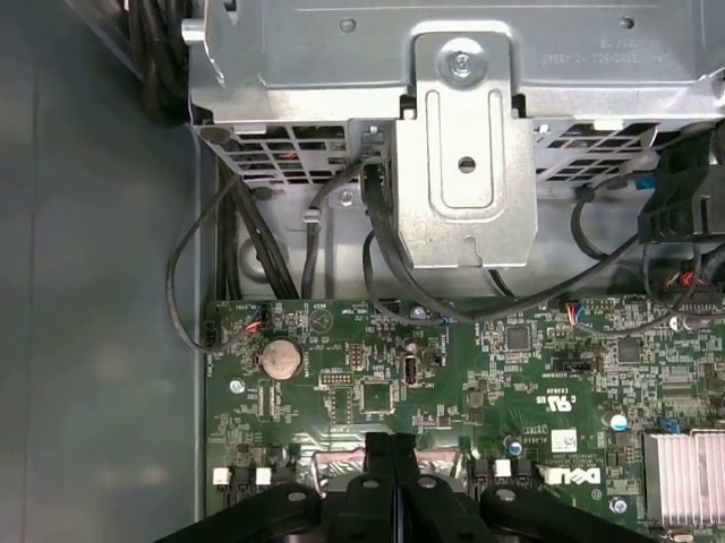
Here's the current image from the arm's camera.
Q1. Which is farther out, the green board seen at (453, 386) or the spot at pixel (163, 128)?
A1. the green board seen at (453, 386)

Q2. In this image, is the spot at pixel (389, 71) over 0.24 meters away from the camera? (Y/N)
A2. N

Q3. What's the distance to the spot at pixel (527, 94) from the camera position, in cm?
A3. 15.9 centimeters

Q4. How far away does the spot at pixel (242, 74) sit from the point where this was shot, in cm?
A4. 15.8 centimeters

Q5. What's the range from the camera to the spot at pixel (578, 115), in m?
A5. 0.160 meters

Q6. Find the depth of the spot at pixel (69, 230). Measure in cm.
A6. 13.2 centimeters

